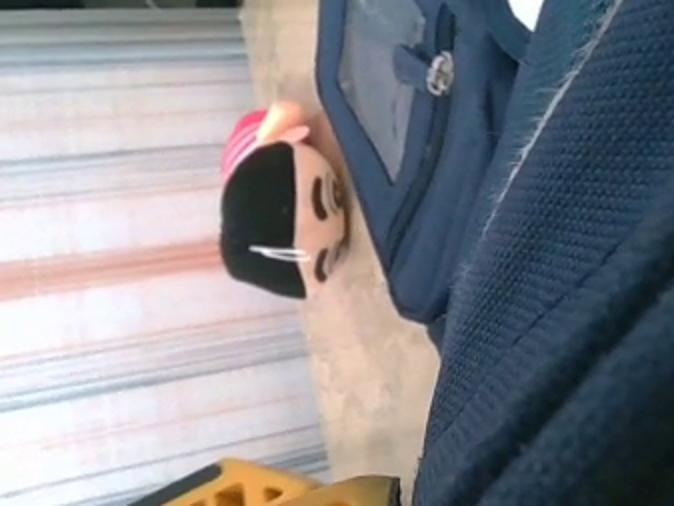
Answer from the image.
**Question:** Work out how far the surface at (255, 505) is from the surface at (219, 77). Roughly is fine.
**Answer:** Somewhere around 701 millimetres.

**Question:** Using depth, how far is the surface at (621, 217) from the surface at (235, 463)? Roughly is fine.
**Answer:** I'd say 191 millimetres.

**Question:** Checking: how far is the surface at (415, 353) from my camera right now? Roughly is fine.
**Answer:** I'd say 508 millimetres.

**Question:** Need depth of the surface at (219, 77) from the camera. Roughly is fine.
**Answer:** About 870 millimetres from the camera.

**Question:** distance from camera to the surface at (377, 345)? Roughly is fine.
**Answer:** Roughly 573 millimetres.

